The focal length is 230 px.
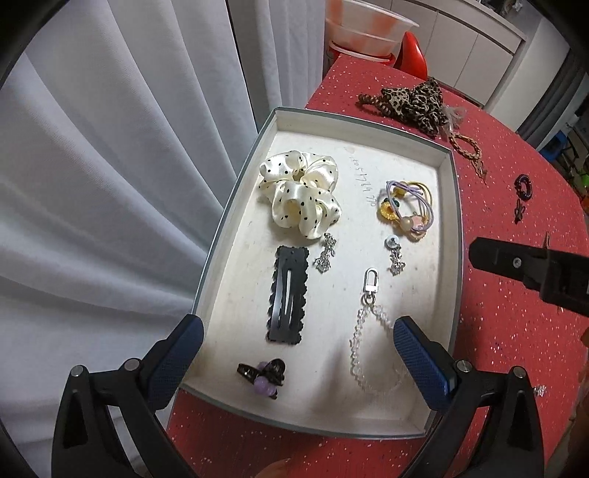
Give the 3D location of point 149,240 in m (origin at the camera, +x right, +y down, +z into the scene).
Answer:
(-0.222, -0.015, 0.291)

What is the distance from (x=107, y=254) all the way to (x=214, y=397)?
0.266m

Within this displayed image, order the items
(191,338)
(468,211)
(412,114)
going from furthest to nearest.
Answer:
(412,114), (468,211), (191,338)

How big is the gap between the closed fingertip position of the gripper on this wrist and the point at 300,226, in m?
0.069

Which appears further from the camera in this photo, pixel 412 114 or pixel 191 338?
pixel 412 114

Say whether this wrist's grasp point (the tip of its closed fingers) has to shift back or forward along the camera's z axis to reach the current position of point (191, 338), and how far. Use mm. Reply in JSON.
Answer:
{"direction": "back", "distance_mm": 37}

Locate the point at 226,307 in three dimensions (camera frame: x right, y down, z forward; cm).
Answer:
(-6.2, 5.1, 19.2)

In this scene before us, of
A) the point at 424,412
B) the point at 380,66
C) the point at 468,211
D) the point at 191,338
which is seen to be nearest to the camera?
the point at 191,338

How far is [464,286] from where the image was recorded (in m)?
0.188

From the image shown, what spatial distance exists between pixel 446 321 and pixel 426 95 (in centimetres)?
29.3

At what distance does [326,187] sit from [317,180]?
10 millimetres

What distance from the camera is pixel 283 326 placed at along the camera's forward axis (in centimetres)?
17.7

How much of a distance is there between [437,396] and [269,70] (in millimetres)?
619

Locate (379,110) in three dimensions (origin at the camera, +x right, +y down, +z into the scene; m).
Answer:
(0.114, -0.192, 0.253)

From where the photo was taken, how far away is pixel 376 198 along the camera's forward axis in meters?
0.215

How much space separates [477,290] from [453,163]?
0.141 metres

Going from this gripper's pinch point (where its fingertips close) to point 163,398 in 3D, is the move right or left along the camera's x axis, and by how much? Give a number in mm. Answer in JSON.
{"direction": "left", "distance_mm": 52}

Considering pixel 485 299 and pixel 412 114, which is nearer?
pixel 485 299

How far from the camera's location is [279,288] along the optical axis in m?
0.187

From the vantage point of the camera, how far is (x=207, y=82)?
0.275 metres

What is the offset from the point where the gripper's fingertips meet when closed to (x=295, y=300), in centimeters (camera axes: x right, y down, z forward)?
(0.0, 0.6, 5.5)

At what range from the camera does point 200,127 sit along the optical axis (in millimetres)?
306

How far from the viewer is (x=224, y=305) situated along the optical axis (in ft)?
0.631

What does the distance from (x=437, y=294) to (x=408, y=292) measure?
3.3cm

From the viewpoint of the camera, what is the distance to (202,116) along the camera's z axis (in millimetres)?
290

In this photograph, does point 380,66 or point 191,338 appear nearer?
point 191,338

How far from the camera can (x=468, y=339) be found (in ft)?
0.562
